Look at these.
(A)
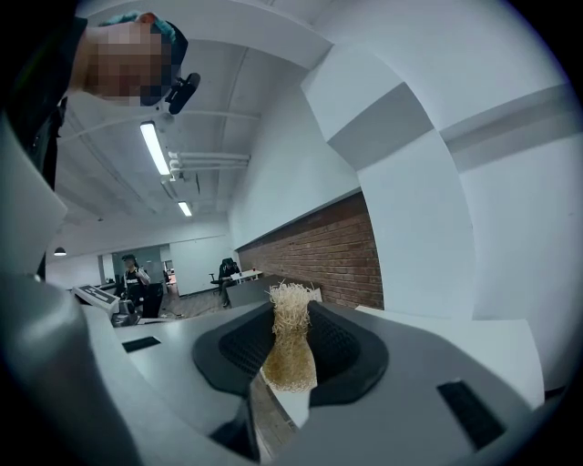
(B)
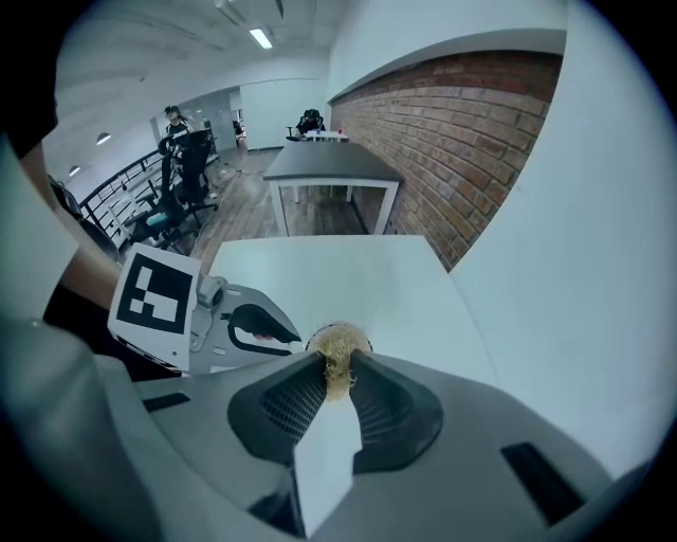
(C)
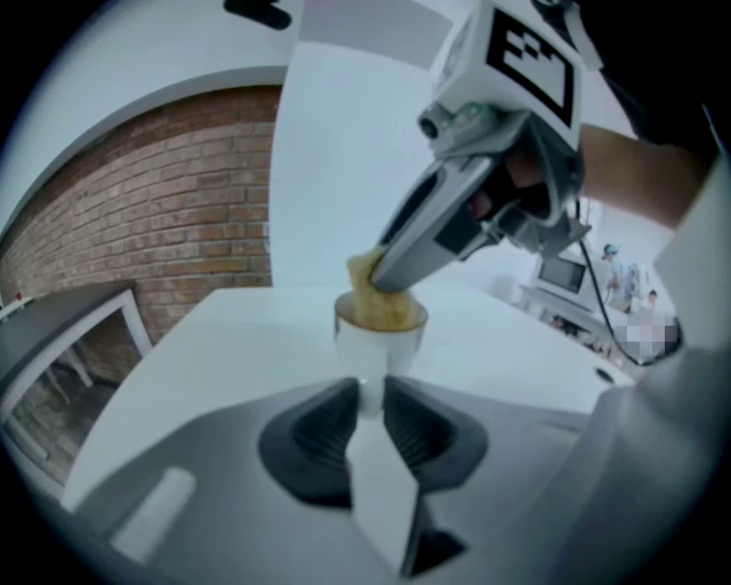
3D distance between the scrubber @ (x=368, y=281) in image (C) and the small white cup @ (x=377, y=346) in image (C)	1.9 in
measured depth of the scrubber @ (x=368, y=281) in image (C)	4.7 in
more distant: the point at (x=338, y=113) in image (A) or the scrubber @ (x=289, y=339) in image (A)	the point at (x=338, y=113) in image (A)
